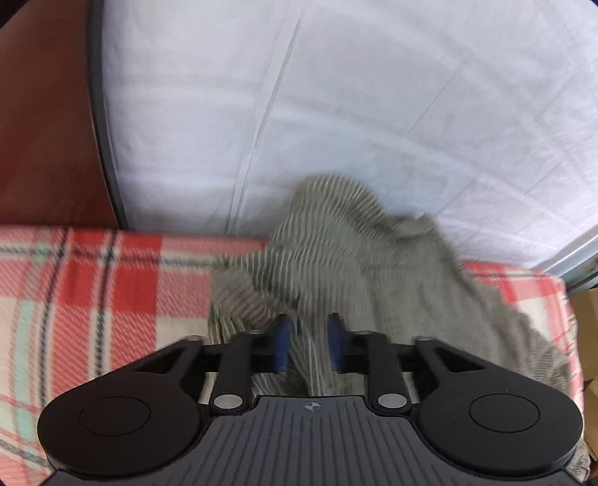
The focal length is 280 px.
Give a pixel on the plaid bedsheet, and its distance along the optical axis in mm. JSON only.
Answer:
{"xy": [93, 292], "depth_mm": 136}

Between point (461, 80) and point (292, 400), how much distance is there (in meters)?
0.183

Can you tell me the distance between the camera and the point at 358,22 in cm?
10.2

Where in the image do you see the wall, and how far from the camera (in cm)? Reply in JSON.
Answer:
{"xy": [336, 94], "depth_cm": 14.0}

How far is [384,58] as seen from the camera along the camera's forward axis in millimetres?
120

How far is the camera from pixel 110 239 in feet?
0.511

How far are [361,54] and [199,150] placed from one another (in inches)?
4.48

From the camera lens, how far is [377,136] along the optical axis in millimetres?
167

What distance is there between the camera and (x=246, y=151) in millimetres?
169

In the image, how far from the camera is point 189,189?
0.612 feet

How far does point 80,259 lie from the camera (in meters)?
0.140

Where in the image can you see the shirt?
[336,262]

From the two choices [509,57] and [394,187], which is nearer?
[509,57]

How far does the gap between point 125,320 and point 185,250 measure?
62mm

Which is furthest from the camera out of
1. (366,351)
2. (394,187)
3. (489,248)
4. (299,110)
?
(489,248)

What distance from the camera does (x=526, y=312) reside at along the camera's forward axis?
0.902 ft

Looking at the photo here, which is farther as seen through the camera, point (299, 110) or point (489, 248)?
point (489, 248)

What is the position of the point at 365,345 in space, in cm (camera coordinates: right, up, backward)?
(2.0, -3.2, -9.2)

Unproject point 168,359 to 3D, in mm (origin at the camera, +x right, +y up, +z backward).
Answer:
(-44, -34, -76)

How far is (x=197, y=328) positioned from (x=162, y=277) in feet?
0.132
